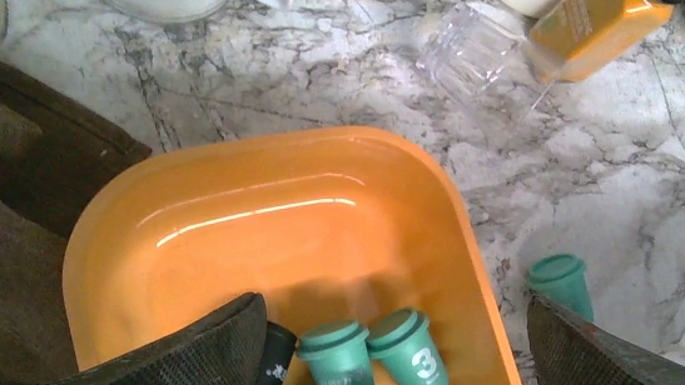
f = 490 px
Q1. Does the direction the gripper faces take it within 5.1 centimeters of the orange basket at <341, 224>? Yes or no?
A1. no

Q2. Could you estimate how far the orange basket at <341, 224> is from the camera?
A2. 26.9 centimeters

